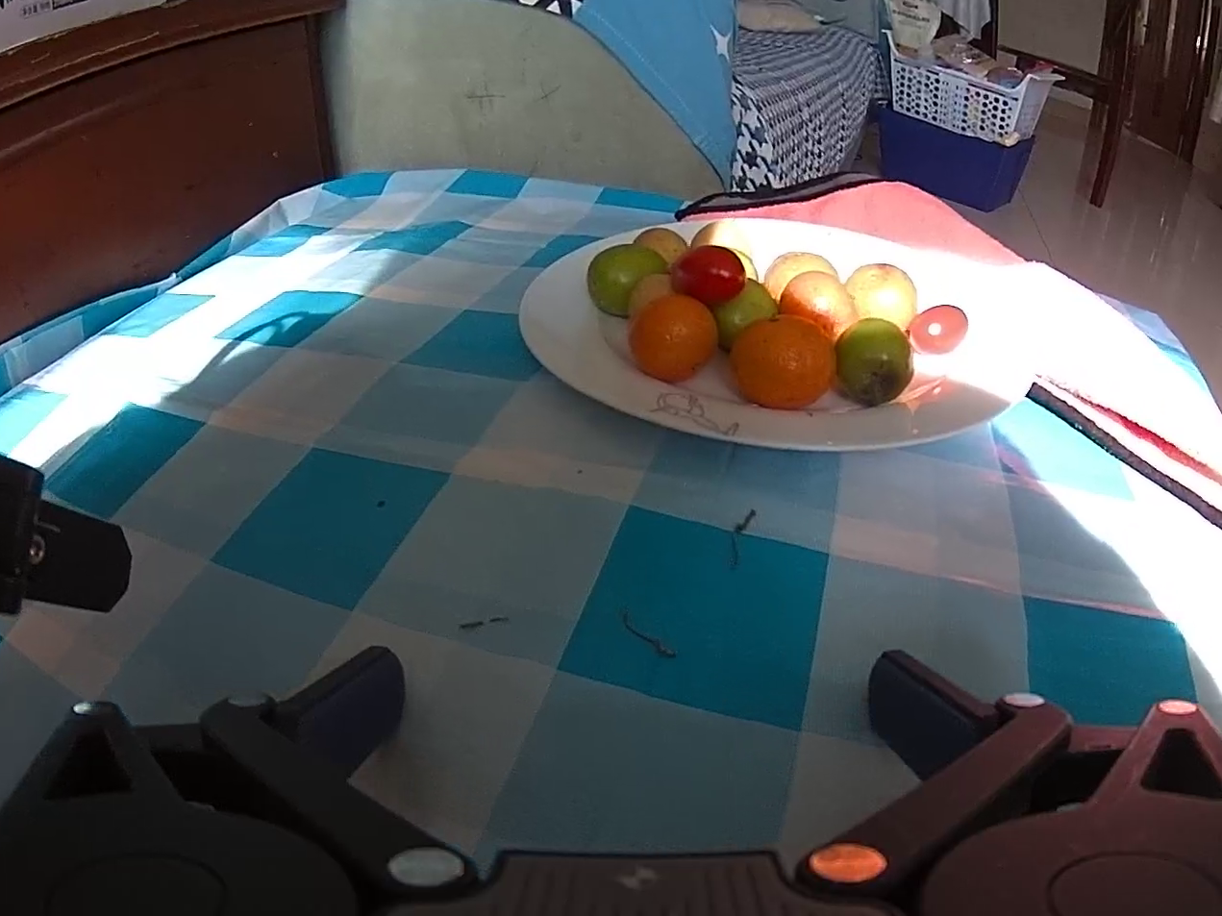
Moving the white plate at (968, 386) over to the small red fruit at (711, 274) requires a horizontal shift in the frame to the left.
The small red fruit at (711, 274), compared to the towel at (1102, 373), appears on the left side in the image.
